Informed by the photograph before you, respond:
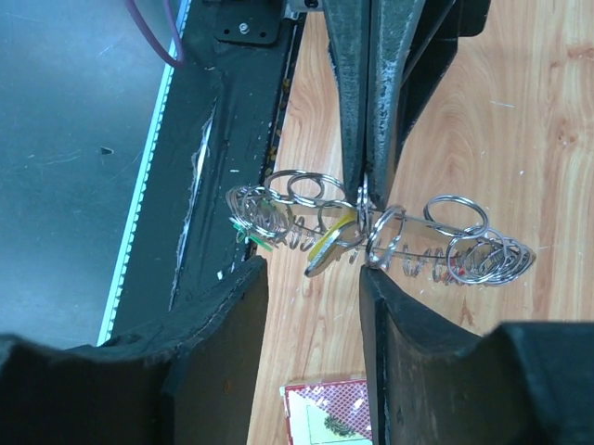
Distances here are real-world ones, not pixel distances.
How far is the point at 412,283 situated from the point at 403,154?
12.5 centimetres

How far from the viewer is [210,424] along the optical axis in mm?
80

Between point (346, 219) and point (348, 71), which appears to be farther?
point (346, 219)

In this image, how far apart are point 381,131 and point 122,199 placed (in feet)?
1.222

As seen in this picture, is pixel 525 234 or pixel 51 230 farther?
pixel 51 230

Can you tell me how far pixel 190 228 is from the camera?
406 millimetres

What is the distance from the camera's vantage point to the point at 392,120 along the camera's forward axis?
112 millimetres

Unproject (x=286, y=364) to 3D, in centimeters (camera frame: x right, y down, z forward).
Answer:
(-0.9, 13.1, 36.9)

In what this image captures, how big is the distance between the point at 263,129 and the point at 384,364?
1.172 feet

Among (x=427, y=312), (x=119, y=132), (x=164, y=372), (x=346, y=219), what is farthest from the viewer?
(x=119, y=132)

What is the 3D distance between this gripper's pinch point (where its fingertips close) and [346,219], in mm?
25

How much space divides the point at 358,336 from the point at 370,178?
273mm

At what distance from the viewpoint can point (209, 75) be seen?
430 millimetres

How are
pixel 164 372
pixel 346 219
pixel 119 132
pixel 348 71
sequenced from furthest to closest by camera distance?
pixel 119 132 > pixel 346 219 > pixel 348 71 > pixel 164 372

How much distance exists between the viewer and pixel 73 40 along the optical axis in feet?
1.537

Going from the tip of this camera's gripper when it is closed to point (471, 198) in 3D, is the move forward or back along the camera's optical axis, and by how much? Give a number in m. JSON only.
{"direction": "forward", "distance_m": 0.216}

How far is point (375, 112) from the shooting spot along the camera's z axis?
0.366 ft

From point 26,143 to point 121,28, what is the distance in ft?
0.540

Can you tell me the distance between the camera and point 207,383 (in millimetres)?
78

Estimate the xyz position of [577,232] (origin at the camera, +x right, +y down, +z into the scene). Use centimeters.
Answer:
(25.7, 0.9, 34.2)

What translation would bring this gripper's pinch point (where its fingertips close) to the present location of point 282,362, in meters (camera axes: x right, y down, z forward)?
(-0.018, 0.113, 0.221)

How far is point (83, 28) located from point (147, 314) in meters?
0.334

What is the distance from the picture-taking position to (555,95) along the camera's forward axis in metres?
0.366

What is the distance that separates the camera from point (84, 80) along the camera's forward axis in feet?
1.498

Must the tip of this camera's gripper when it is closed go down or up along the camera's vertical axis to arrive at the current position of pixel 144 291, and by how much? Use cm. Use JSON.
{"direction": "down", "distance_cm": 5.1}

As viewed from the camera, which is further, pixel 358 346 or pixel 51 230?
pixel 51 230

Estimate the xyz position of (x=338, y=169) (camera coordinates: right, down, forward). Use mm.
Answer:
(42, -53, 392)
